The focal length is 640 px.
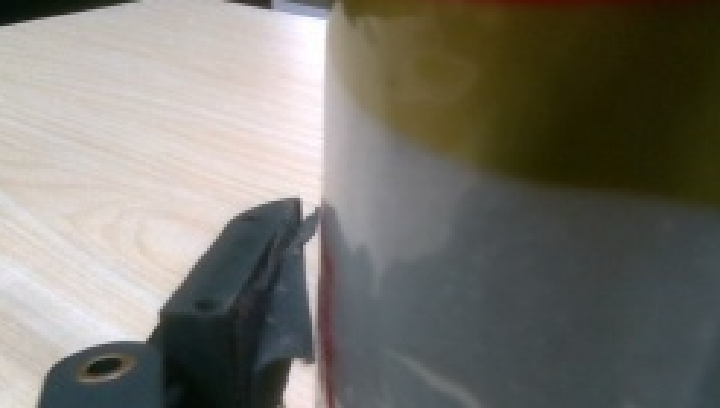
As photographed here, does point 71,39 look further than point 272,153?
Yes

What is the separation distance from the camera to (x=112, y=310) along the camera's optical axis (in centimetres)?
23.7

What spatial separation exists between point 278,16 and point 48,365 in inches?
18.75

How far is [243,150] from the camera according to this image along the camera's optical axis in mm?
359

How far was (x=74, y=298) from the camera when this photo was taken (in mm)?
243

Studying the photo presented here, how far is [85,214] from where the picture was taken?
298mm

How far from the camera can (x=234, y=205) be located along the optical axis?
30.3 cm

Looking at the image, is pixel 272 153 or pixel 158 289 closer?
pixel 158 289

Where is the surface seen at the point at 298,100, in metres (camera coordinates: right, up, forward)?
(-0.040, 0.069, 0.430)

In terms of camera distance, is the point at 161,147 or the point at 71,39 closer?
the point at 161,147

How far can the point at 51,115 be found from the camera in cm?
40.1

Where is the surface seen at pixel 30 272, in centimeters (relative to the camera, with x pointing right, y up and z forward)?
(-12.8, -2.7, 25.9)

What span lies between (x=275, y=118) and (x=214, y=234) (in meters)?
0.139

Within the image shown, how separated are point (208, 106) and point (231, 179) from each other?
10.8 centimetres

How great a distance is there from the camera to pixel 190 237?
0.279 meters

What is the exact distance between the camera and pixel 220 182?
326 millimetres

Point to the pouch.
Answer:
(671, 214)

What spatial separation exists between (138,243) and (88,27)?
378mm
